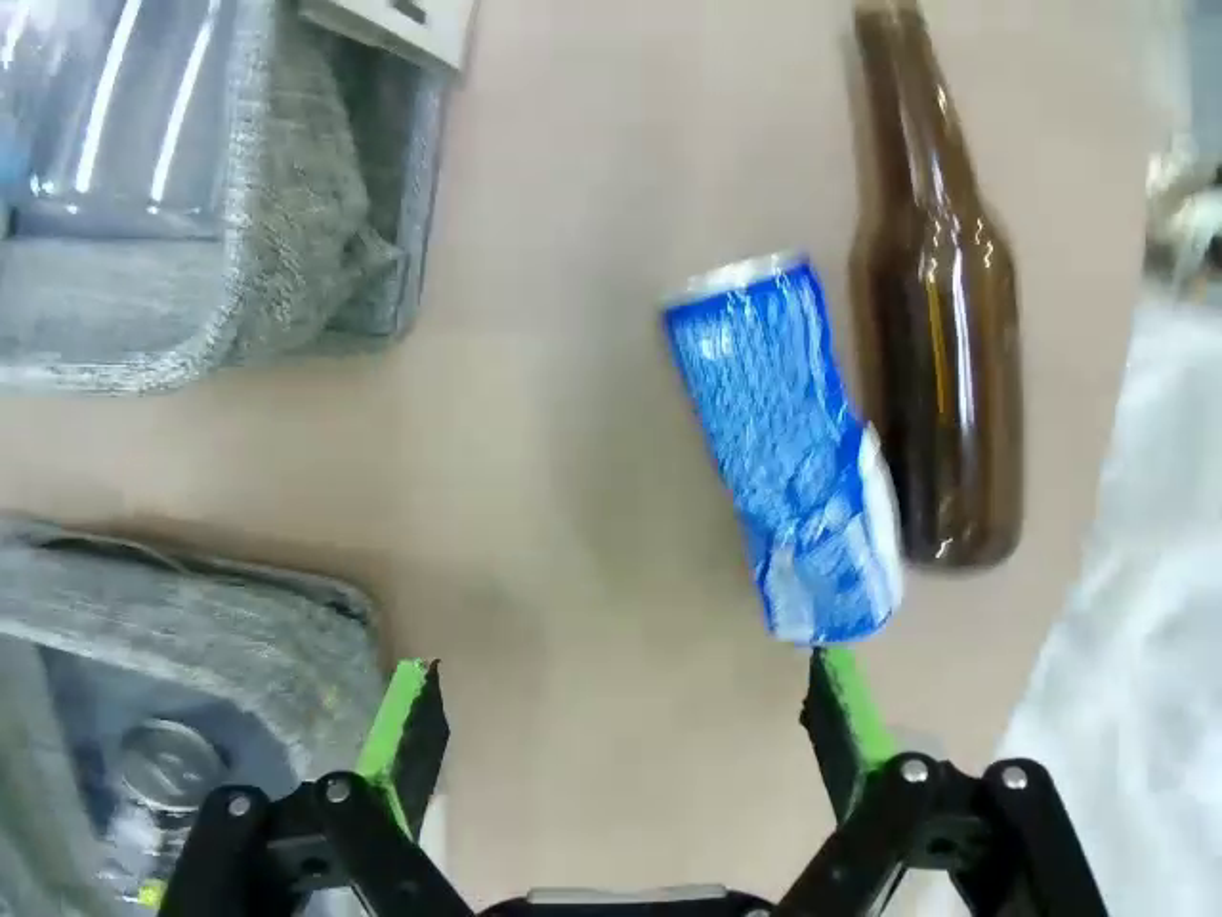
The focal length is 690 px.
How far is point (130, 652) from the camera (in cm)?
16.5
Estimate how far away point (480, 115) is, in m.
0.213
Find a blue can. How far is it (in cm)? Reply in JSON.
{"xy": [787, 451], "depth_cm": 20.3}
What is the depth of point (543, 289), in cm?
23.1
